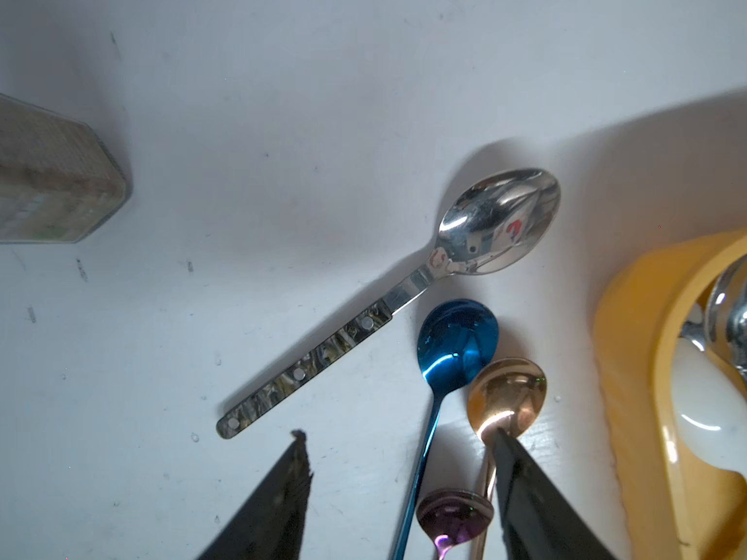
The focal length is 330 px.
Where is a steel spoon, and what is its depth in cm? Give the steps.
Position in the image: (509, 385)
Opposite edges: (467, 408), (519, 436)
Size in pixels = √((519 - 467)² + (436 - 408)²) = 59 px
True size ≈ 2.9 cm
Depth = focal length × true size / size in pixels = 330 × 2.9 / 59 = 16.2 cm
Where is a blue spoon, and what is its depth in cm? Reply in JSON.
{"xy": [457, 340], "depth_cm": 15.6}
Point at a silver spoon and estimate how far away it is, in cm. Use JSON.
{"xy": [496, 221], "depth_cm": 15.4}
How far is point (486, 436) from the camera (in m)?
0.170
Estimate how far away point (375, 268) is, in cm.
17.9
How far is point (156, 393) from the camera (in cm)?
18.8
